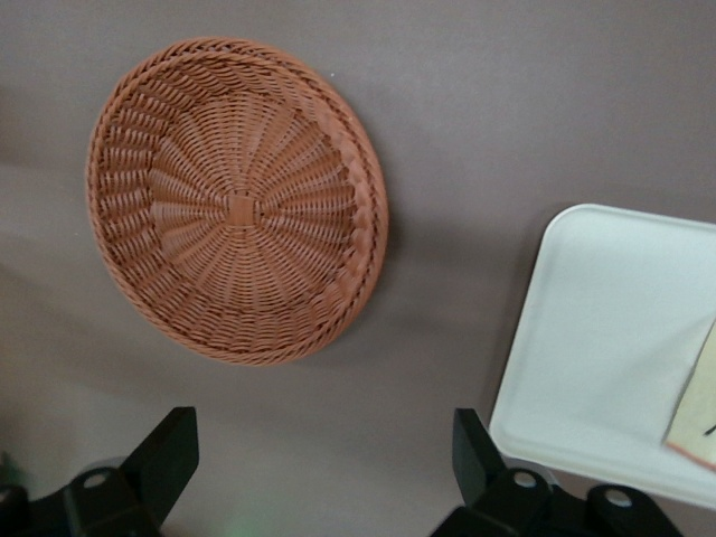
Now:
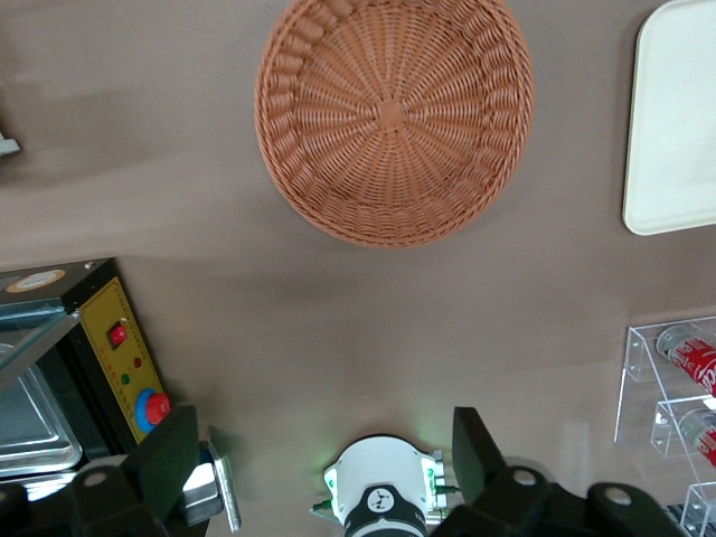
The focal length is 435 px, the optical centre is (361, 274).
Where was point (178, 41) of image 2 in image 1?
[59, 61]
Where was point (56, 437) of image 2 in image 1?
out of view
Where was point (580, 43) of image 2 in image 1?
[477, 210]
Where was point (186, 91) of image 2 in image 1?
[56, 111]
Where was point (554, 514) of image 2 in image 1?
on the gripper
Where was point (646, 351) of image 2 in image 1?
out of view
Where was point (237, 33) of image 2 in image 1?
[117, 73]
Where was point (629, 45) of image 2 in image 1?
[535, 233]
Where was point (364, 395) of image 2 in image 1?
hidden
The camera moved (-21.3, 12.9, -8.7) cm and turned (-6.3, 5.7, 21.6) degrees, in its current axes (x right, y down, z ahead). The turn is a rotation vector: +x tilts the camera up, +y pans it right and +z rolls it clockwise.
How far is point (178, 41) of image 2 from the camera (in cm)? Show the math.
Same point in image 1: (59, 61)
Lens distortion: small
With the camera's turn undone = (59, 61) rotated by (6.3, -5.7, -21.6) degrees = (-105, 134)
Disparity in x = -105 - 178 = -283 px
Pixels from centre = -105 - 361 = -466 px
Depth = (focal length * move right - pixels from centre * move ahead) / disparity = (435 * (-21.3) - (-466) * (-8.7)) / (-283) = (-9265.5 - 4054.2) / (-283) = -13319.7 / (-283) = 47.1 cm
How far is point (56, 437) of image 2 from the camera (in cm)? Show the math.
Same point in image 1: out of view, so can't triangulate
Depth: about 52.5 cm
